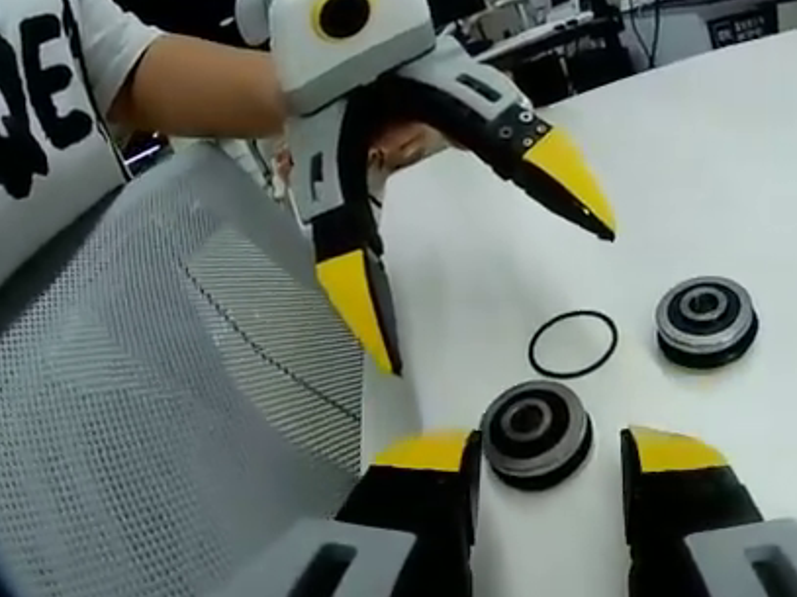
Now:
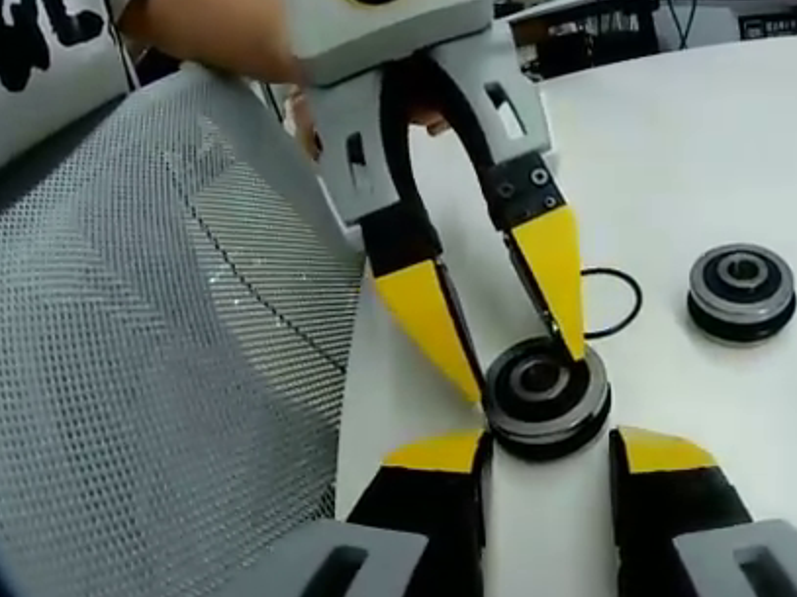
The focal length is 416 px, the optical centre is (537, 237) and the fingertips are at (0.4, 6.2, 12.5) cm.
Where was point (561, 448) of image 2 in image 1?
[551, 478]
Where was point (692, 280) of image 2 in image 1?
[658, 319]
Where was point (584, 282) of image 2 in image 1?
[562, 325]
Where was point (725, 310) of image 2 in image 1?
[690, 343]
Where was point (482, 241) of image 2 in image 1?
[465, 289]
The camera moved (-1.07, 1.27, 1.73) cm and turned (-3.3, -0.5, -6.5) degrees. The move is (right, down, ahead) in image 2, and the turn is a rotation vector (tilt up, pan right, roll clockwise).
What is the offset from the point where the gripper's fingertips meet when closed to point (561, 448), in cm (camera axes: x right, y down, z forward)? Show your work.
Match in image 1: (551, 478)
Lens distortion: too large to triangulate
Depth ≈ 11.4 cm
Right of the camera ≈ 0.7 cm
Down from the camera ≈ 6.4 cm
Offset = (right, down, depth) − fingertips = (0.7, 6.4, 11.4) − (0.4, 6.2, 12.5) = (0.3, 0.2, -1.1) cm
Between the fingers? yes
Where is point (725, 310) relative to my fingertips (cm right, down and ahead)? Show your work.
Match in image 1: (690, 343)
Lens distortion: too large to triangulate
Depth ≈ 13.4 cm
Right of the camera ≈ 6.6 cm
Down from the camera ≈ 2.6 cm
Offset = (right, down, depth) − fingertips = (6.6, 2.6, 13.4) − (0.4, 6.2, 12.5) = (6.2, -3.6, 0.9) cm
Between the fingers? no
